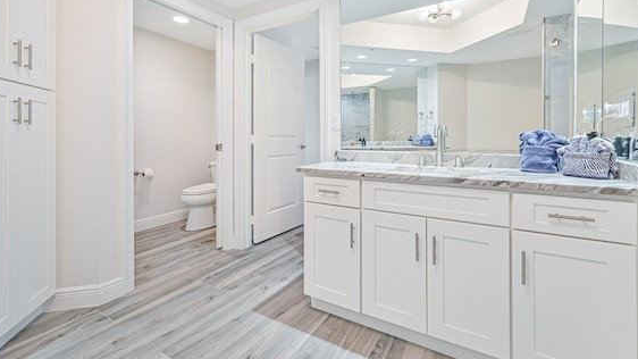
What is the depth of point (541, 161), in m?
1.42
